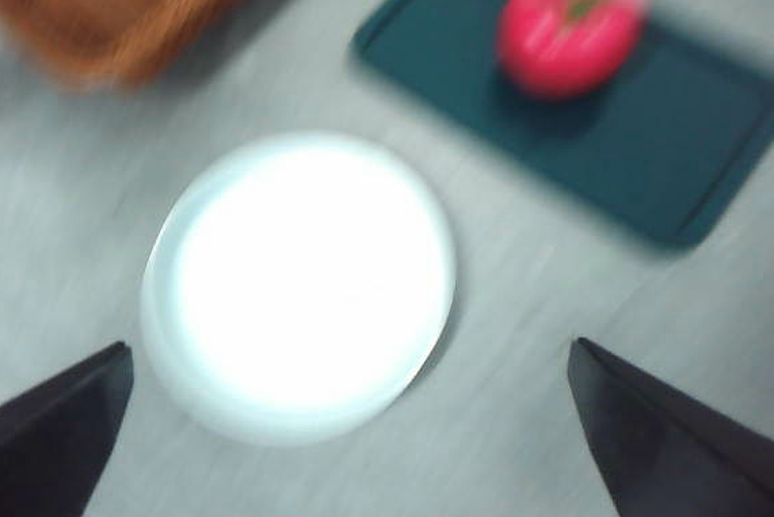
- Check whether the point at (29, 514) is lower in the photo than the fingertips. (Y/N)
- Y
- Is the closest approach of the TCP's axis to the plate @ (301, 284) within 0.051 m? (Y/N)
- N
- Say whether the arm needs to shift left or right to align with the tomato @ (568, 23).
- right
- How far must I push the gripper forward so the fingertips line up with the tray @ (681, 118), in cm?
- 28.4 cm
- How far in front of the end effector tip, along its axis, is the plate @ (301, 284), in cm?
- 23.5 cm
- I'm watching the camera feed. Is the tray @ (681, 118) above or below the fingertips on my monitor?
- above
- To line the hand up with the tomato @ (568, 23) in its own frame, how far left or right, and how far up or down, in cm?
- right: 12.8 cm and up: 4.5 cm
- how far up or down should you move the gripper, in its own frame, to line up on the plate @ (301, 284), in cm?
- down: 10.8 cm
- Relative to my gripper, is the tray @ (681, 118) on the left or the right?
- right
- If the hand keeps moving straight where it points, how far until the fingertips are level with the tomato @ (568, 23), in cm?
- 27.4 cm
